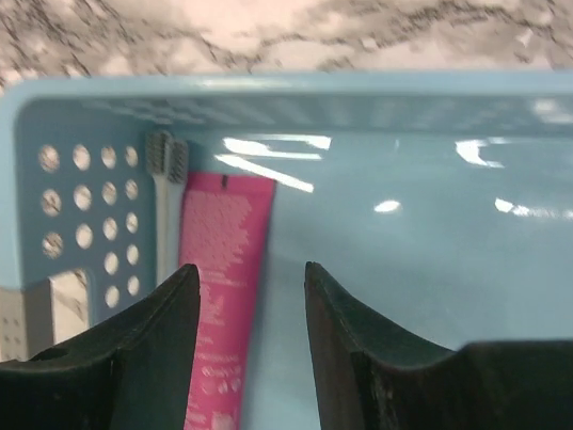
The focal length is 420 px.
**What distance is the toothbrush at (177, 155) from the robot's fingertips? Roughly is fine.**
That's about 7cm.

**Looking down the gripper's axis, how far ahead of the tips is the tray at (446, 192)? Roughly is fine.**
4cm or so.

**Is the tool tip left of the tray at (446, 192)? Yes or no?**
yes

